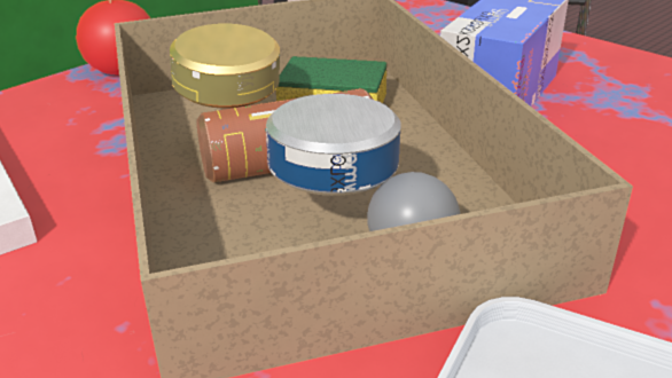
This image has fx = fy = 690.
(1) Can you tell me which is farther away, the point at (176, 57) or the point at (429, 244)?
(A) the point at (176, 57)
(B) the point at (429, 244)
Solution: A
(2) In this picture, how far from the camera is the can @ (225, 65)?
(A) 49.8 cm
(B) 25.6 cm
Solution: A
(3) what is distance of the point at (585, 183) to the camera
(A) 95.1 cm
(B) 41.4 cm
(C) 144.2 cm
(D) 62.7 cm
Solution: B
